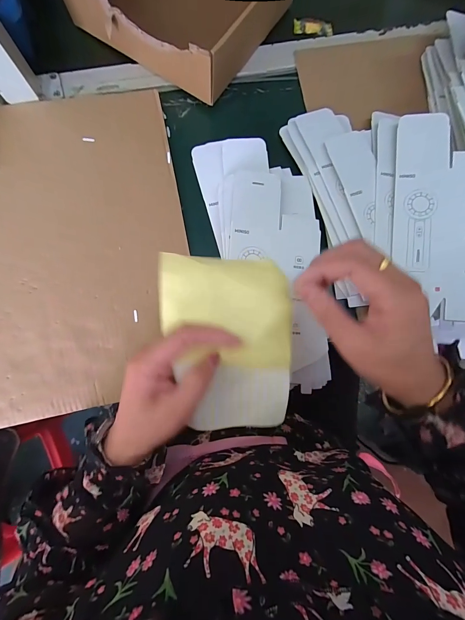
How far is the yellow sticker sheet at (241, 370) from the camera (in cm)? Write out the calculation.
Edges: (225, 259), (225, 429)
Physical size ≈ 15.1 cm
Size in pixels = 429 - 259 = 170 px
Focal length ≈ 300 px
Distance from the camera = focal length * physical size / size in pixels = 300 * 15.1 / 170 = 26.6 cm
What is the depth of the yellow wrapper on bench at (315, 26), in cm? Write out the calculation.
Edges: (293, 27), (332, 27)
Physical size ≈ 6.1 cm
Size in pixels = 332 - 293 = 39 px
Distance from the camera = focal length * physical size / size in pixels = 300 * 6.1 / 39 = 46.9 cm
